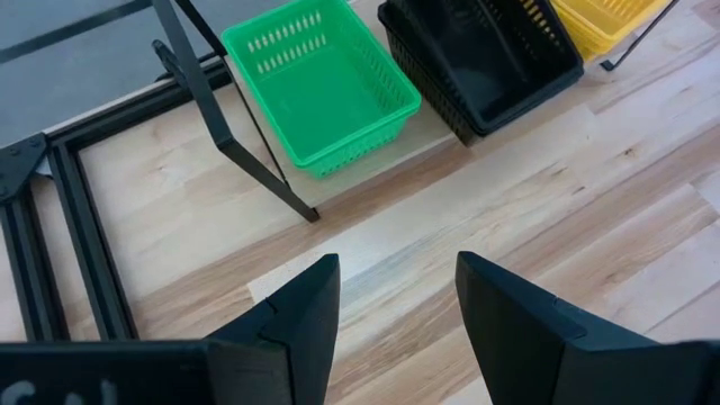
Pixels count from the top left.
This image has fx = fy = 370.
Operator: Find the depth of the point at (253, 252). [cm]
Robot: roughly 36.2 cm
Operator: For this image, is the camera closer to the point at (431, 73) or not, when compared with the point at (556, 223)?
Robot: yep
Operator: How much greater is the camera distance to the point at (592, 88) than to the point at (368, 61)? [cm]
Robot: roughly 9.0 cm
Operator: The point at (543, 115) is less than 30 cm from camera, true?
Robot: nope
